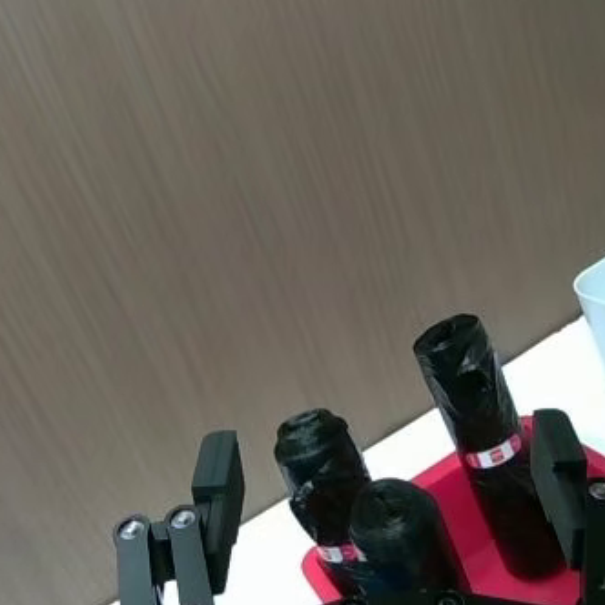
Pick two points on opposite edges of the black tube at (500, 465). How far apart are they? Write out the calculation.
Real span ≈ 16.2 cm
Opposite edges: (441, 321), (545, 574)
Span in the image = √((545 − 441)² + (574 − 321)²) = 274 px
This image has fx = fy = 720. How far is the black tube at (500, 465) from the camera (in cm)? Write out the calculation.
Distance = focal length × real span / span in the image = 720 × 16.2 / 274 = 42.6 cm
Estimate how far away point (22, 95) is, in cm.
46.8
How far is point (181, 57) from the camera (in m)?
0.51
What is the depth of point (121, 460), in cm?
52.3
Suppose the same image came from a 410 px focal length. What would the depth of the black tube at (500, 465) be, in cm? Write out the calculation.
Distance = focal length × real span / span in the image = 410 × 16.2 / 274 = 24.2 cm
